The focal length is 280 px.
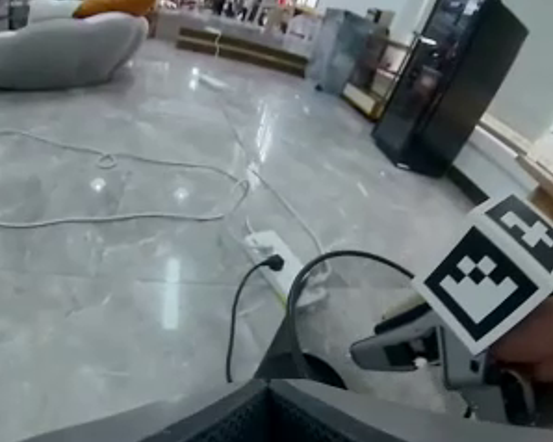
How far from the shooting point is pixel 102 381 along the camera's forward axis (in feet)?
1.114

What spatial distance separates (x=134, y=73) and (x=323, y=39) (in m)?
1.939

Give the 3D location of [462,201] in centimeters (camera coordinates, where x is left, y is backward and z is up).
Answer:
(-112.7, -154.1, 13.0)

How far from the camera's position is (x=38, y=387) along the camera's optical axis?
0.291 m

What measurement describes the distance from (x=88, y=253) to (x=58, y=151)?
0.469 m

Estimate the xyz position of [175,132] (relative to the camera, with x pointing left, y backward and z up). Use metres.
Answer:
(0.389, -1.031, 0.348)

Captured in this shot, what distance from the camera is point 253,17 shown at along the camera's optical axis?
5133mm

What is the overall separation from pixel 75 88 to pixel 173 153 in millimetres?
798

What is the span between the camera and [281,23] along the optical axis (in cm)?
392.7

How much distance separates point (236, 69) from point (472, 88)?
1.868 meters

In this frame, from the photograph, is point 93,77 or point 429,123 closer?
point 93,77

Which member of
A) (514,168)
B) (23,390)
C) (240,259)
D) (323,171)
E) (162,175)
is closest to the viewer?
(23,390)

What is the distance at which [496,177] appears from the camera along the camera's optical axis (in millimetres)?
1448

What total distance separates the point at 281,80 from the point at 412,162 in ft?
4.967

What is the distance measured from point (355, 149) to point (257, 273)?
1165 mm

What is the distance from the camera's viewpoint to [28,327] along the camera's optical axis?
13.72 inches

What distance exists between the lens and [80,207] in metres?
0.591

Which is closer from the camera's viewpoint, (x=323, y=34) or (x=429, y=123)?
(x=429, y=123)

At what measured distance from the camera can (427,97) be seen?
4.428 ft

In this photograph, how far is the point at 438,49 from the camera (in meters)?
1.275

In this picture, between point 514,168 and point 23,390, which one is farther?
point 514,168

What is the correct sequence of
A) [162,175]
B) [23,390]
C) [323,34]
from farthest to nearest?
[323,34] > [162,175] > [23,390]

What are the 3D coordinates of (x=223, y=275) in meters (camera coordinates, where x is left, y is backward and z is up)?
(0.112, -0.579, -0.116)
